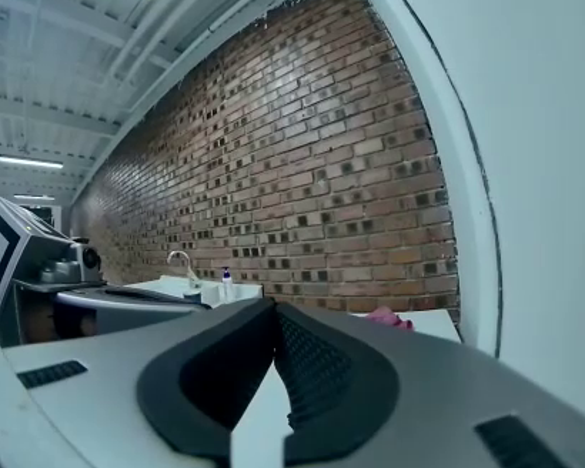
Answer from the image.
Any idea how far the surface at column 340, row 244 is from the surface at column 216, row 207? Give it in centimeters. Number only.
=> 78.3
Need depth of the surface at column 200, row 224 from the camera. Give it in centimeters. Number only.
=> 134.3
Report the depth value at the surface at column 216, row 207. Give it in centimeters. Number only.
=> 125.6
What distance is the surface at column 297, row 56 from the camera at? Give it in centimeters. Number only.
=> 90.9
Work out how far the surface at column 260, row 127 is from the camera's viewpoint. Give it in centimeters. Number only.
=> 105.5
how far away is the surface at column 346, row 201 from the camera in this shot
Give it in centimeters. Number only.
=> 86.0
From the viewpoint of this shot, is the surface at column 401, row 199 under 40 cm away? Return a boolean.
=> false
